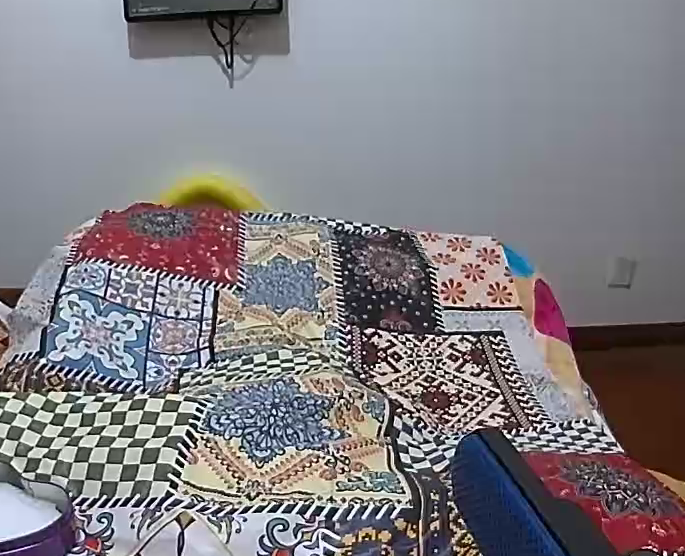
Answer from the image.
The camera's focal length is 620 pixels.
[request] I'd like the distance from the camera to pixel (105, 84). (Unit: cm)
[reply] About 147.5 cm
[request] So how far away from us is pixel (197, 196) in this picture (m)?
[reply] About 1.610 m
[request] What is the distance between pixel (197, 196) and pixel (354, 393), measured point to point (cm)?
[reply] About 114.0 cm
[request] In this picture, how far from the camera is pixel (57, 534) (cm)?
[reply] About 35.7 cm
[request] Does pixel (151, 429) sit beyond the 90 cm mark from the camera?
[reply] No
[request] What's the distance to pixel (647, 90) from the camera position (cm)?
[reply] About 158.9 cm
